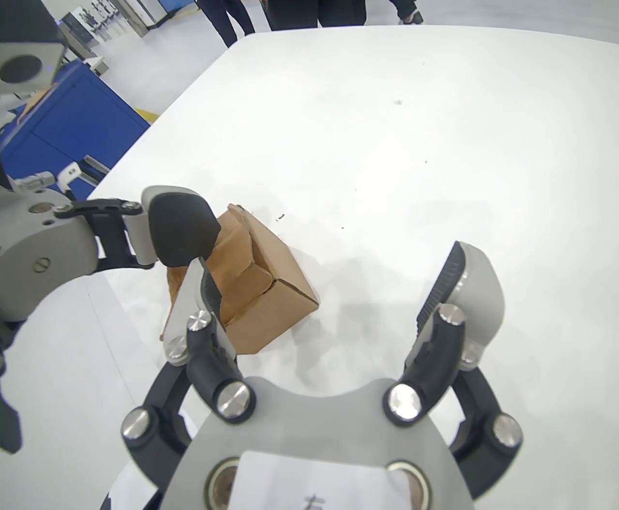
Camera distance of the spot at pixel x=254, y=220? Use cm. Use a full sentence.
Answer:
The camera sees the spot at pixel x=254, y=220 at a depth of 18.0 centimeters.
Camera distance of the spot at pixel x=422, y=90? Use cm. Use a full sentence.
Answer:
The camera sees the spot at pixel x=422, y=90 at a depth of 28.6 centimeters.
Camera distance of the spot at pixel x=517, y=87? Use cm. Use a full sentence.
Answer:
The camera sees the spot at pixel x=517, y=87 at a depth of 24.3 centimeters.
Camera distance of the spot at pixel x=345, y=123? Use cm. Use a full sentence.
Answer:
The camera sees the spot at pixel x=345, y=123 at a depth of 30.3 centimeters.
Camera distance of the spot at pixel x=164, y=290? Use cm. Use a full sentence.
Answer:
The camera sees the spot at pixel x=164, y=290 at a depth of 27.0 centimeters.
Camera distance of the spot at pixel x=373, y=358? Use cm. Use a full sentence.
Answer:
The camera sees the spot at pixel x=373, y=358 at a depth of 17.7 centimeters.
